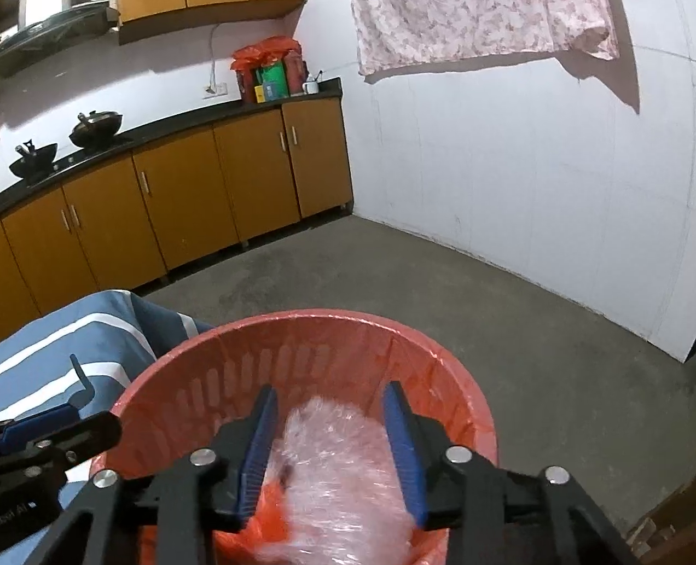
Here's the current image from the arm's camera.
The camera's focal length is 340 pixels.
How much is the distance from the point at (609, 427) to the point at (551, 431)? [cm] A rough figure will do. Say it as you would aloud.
Seventeen centimetres
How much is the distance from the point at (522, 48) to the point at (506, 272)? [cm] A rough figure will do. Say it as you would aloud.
Eighty-nine centimetres
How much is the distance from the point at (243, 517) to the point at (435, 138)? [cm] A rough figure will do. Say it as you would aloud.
One hundred fifty centimetres
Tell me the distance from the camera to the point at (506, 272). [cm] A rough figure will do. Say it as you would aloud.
One hundred thirty centimetres
